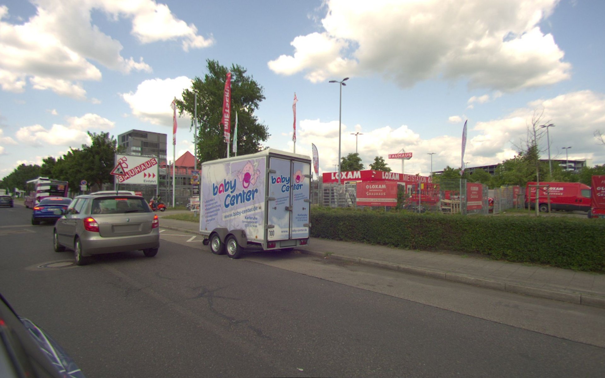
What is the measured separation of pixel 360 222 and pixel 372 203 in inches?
545

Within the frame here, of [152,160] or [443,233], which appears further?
[152,160]

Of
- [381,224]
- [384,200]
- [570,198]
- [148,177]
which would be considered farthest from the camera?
[148,177]

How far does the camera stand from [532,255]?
6918 millimetres

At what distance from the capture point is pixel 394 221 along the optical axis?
915cm

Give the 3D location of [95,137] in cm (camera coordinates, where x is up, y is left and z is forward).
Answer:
(658, 2699, 4193)

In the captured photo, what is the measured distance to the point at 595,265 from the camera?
20.2 ft

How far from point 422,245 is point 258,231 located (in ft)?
15.0

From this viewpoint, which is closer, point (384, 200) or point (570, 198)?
point (384, 200)

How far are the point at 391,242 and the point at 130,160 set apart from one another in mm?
30777

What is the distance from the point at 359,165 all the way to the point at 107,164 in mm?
33617

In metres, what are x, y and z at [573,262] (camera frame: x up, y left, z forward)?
(-1.48, -5.68, 6.47)

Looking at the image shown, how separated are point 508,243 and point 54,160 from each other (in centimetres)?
7759

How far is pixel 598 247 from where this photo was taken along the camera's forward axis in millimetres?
6126

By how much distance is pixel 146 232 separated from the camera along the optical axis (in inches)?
255

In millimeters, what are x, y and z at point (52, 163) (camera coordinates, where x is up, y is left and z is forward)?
(4732, 48474, 62052)

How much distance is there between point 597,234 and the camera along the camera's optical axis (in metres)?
6.11

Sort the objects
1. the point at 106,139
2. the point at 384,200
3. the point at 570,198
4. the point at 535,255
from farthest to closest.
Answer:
the point at 106,139, the point at 570,198, the point at 384,200, the point at 535,255

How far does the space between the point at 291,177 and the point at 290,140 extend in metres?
24.2

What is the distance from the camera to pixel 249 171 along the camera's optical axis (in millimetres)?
7831

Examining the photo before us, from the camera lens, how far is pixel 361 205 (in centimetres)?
2399

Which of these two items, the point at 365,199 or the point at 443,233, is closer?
the point at 443,233

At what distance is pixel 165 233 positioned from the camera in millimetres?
6818
